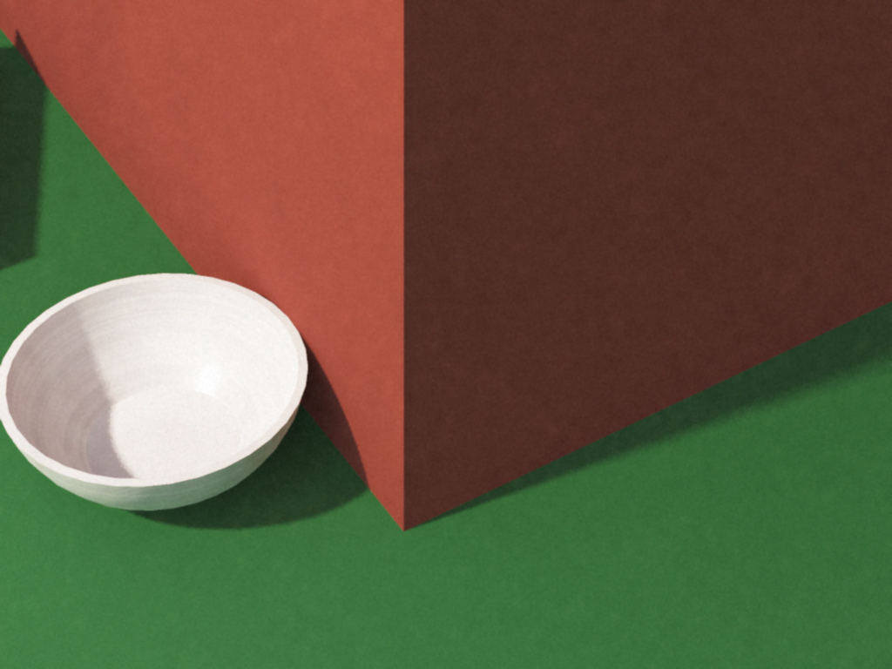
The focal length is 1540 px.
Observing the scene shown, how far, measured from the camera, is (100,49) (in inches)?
23.12

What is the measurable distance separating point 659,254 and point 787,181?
52 mm

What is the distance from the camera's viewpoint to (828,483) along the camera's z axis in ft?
1.67

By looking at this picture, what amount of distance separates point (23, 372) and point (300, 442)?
93 millimetres

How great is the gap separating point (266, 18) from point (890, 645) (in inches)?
10.28

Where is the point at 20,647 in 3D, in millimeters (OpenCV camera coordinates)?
(-126, 93, 455)

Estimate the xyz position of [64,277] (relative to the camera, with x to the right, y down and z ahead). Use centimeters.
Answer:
(-14.4, -2.2, 58.1)

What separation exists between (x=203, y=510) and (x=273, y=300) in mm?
75

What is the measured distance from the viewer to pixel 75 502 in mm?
498

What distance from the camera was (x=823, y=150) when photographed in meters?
0.50

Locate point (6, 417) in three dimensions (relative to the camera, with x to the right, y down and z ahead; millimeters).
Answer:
(-136, 26, 476)

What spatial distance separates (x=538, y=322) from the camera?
0.47 meters

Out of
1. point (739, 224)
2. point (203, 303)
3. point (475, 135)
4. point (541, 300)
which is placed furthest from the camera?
point (203, 303)

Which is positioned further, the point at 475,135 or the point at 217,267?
the point at 217,267

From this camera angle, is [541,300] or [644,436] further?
[644,436]

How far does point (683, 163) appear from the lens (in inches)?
18.08

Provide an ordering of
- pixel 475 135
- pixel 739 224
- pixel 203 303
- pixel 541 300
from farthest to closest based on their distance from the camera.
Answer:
1. pixel 203 303
2. pixel 739 224
3. pixel 541 300
4. pixel 475 135

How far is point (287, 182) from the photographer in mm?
470

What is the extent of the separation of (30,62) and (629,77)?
35.8cm

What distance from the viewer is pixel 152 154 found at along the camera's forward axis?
0.58 metres

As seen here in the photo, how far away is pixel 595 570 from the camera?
0.48m

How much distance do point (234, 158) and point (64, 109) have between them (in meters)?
0.19
